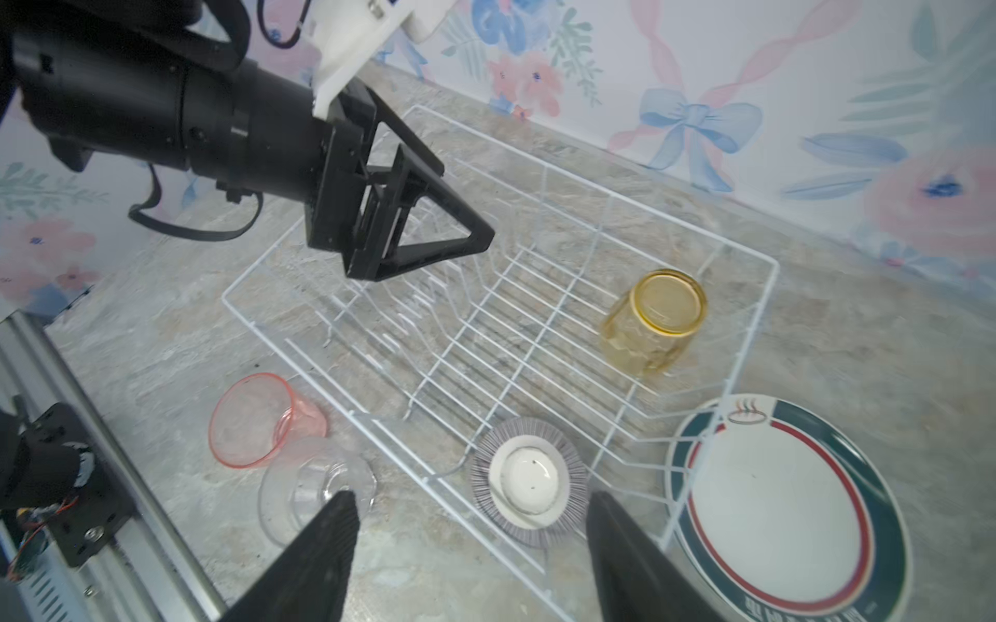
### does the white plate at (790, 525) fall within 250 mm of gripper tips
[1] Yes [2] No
2

